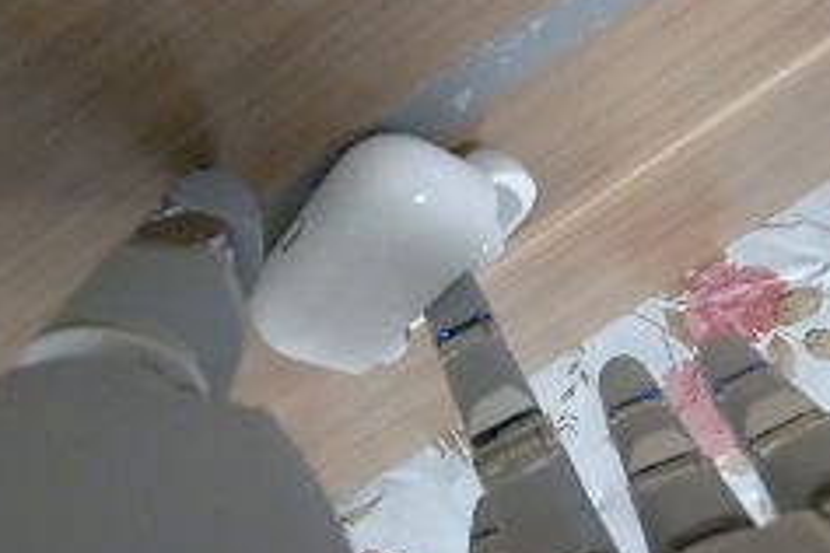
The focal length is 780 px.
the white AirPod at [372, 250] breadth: 3.3 cm
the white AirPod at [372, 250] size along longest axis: 5.8 cm
